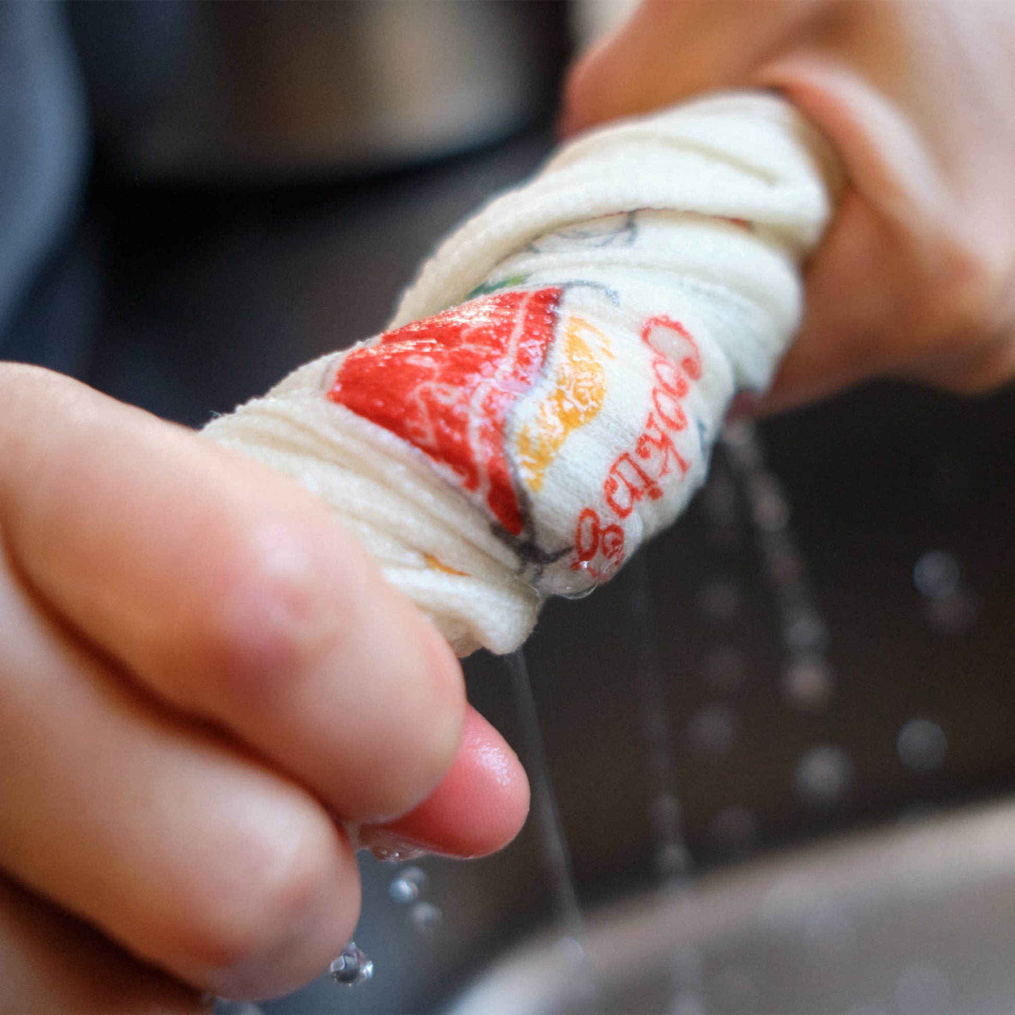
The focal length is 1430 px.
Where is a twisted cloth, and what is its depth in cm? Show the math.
Position in the image: (558, 366)
Endpoints: (365, 544), (812, 133)
Size in the image = √((812 - 365)² + (544 - 133)²) = 607 px
True size ≈ 8.5 cm
Depth = focal length × true size / size in the image = 1430 × 8.5 / 607 = 20.0 cm
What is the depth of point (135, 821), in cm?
15.8
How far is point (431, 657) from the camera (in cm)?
16.5
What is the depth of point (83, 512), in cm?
15.9
